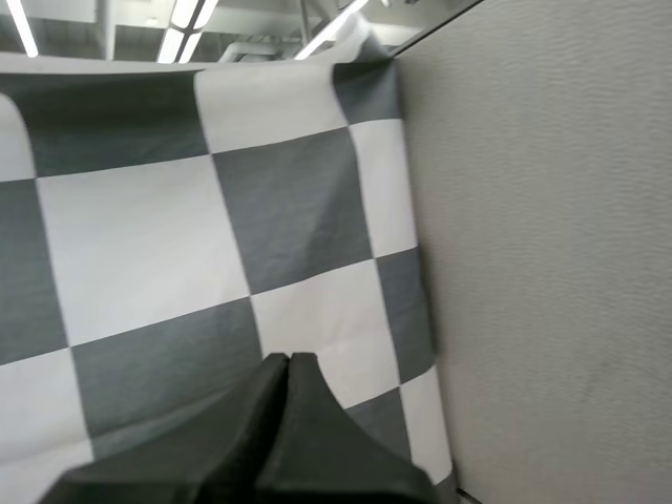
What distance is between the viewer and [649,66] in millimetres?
296

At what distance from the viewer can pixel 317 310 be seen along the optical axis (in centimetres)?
43.8

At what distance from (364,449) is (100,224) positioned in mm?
375

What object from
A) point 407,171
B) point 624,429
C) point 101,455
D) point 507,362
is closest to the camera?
point 101,455

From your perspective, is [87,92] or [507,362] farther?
[507,362]

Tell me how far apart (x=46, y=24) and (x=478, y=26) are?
3.947 metres

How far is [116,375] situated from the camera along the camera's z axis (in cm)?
34.4

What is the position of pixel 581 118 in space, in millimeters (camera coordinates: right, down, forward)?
(205, -116, 340)

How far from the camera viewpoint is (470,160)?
0.439 m

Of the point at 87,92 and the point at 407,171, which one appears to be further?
the point at 407,171

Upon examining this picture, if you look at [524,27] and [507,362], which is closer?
[524,27]

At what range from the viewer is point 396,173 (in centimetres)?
49.3

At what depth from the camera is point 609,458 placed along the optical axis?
14.80 inches

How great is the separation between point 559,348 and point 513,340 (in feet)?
0.166

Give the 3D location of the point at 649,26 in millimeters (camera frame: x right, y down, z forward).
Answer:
(225, -167, 293)

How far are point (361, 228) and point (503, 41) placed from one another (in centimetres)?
23.2

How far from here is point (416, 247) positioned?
50.5cm

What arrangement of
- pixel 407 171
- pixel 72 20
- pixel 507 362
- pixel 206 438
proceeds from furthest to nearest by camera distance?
pixel 72 20
pixel 407 171
pixel 507 362
pixel 206 438

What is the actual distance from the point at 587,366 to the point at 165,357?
38.6 centimetres

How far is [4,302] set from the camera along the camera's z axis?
32.6cm

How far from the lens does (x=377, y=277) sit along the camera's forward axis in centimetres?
47.6

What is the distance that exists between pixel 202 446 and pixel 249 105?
41.2cm

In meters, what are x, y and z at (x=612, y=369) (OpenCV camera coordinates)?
(0.242, 0.100, 0.356)
